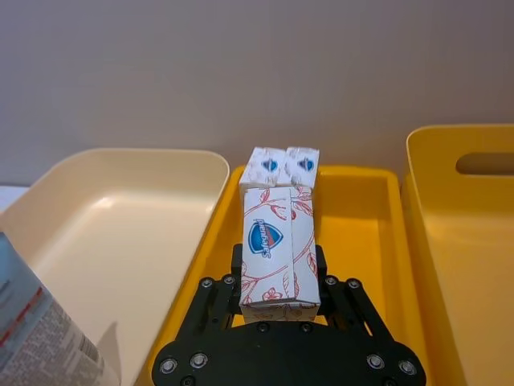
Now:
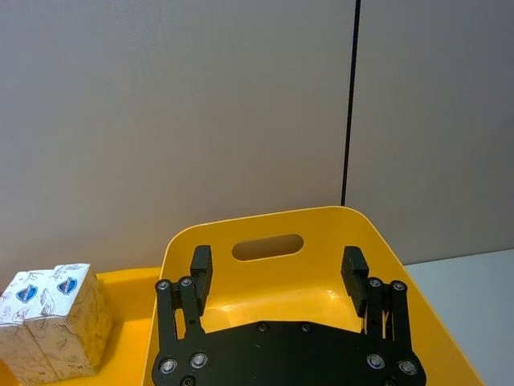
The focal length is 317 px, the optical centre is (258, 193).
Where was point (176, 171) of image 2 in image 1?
[432, 62]
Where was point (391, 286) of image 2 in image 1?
on the gripper
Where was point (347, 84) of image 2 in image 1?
out of view
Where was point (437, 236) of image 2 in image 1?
out of view
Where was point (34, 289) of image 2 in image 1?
[275, 163]
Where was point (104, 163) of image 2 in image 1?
[360, 46]
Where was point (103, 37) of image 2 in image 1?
out of view
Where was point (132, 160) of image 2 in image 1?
[391, 44]
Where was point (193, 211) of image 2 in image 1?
[430, 111]
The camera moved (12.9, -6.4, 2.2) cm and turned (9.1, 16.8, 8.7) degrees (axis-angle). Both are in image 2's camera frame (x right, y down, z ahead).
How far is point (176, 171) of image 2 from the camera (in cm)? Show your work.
In image 1: (432, 62)
Lens distortion: small
Without the rotation = (432, 62) rotated by (-9.1, -16.8, -8.7) degrees = (305, 113)
Disparity in x = 305 - 176 = 129 px
Pixels from centre = 305 - 258 = 47 px
Depth = (focal length × move right - pixels from centre × move ahead) / disparity = (317 × 12.9 - 47 × 2.2) / 129 = (4089.3 - 103.4) / 129 = 3985.9 / 129 = 30.9 cm
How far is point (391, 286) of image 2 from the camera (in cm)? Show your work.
In image 1: it moves with the camera, so can't triangulate
Estimated depth ≈ 14.3 cm
